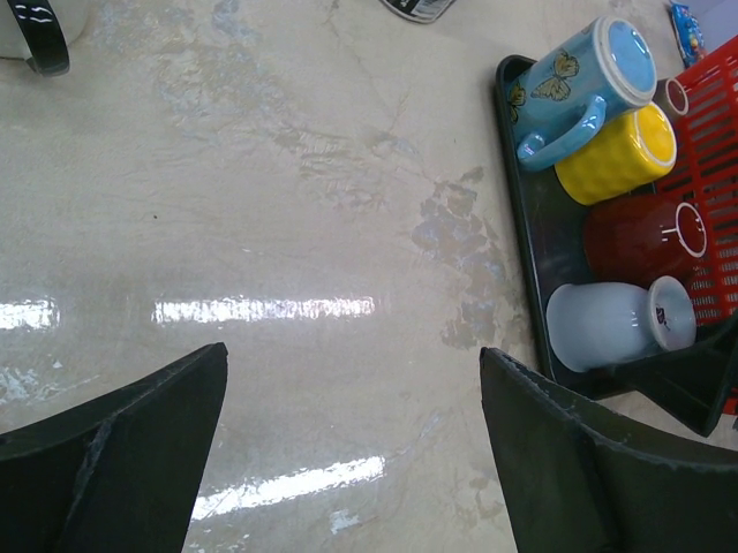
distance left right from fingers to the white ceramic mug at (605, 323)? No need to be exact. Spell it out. Two hundred eight millimetres right
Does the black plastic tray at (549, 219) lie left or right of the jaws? Right
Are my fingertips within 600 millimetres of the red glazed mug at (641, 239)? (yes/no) Yes
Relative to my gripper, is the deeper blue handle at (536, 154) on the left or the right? Right
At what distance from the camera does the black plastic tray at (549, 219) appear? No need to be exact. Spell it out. Four hundred fifty-seven millimetres
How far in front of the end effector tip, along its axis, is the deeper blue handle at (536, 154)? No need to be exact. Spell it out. Two hundred sixty-eight millimetres
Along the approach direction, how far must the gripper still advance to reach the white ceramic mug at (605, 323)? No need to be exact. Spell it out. One hundred forty-eight millimetres
